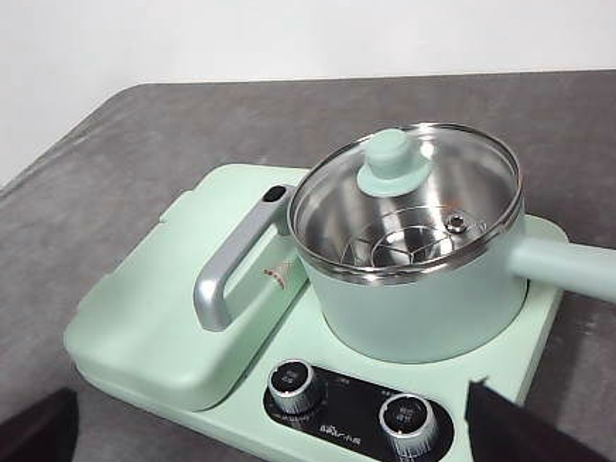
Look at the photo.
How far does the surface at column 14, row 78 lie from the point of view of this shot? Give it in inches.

50.5 in

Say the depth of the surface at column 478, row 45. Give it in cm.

80.5 cm

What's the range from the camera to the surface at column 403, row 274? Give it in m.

0.389 m

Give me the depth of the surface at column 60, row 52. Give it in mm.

1166 mm

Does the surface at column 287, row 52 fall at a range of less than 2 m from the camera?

yes

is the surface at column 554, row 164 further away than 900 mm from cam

no

